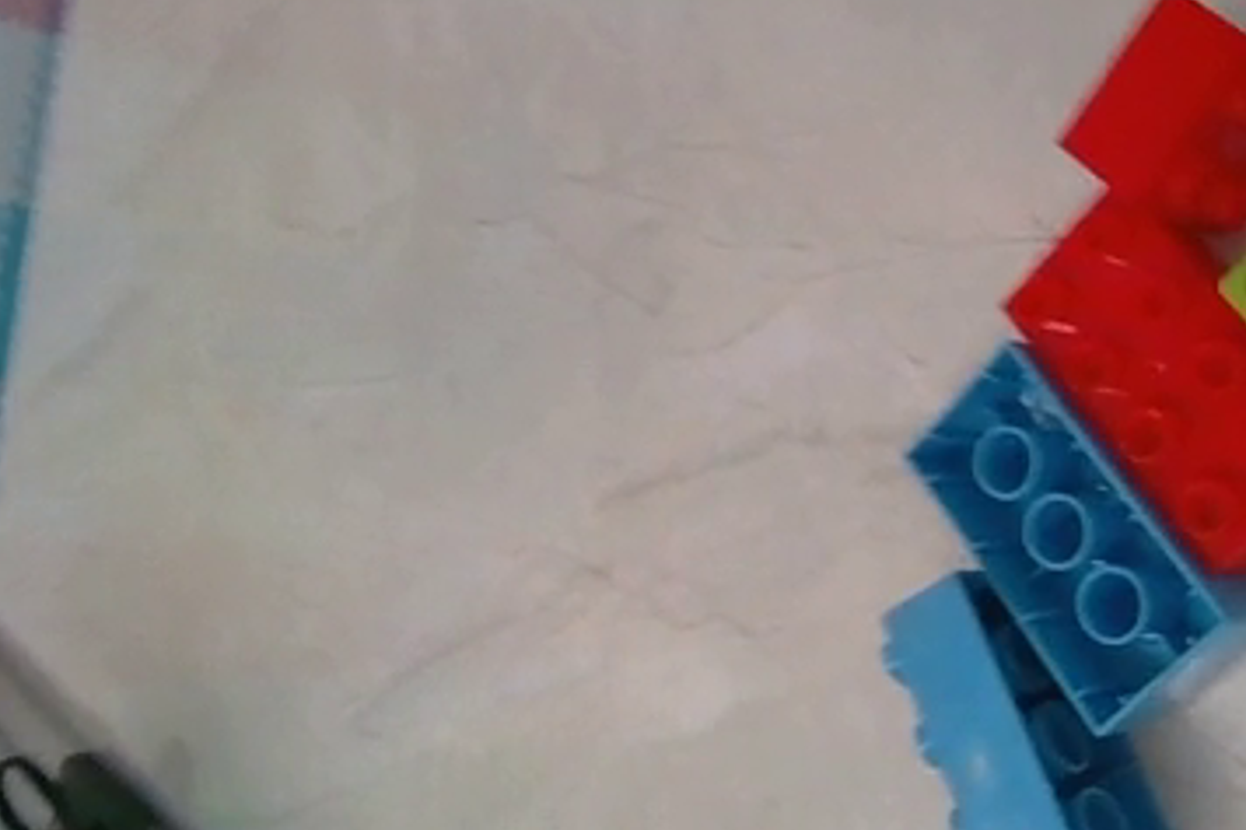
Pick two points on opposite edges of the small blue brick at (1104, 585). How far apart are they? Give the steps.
Actual span ≈ 6.7 cm
Edge pixels: (938, 424), (1202, 680)
Apparent span = √((1202 - 938)² + (680 - 424)²) = 368 px
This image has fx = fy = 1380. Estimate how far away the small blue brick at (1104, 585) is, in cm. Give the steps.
Depth = focal length × actual span / apparent span = 1380 × 6.7 / 368 = 25.1 cm
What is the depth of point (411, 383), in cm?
41.1
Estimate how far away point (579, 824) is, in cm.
34.8
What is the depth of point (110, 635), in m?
0.54
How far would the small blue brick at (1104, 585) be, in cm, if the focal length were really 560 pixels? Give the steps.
Depth = focal length × actual span / apparent span = 560 × 6.7 / 368 = 10.2 cm
